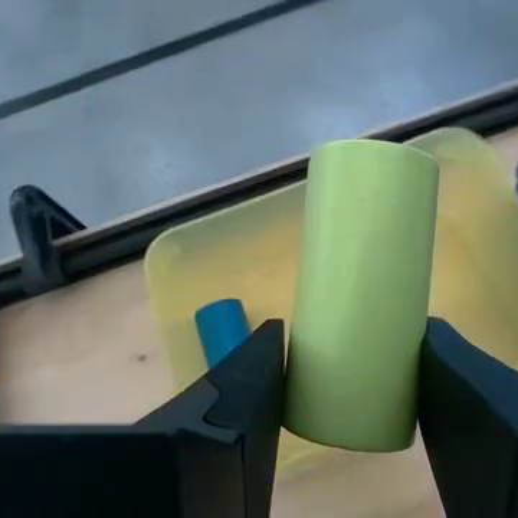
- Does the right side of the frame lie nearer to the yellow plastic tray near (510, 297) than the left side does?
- yes
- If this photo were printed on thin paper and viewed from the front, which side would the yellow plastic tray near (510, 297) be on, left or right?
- right
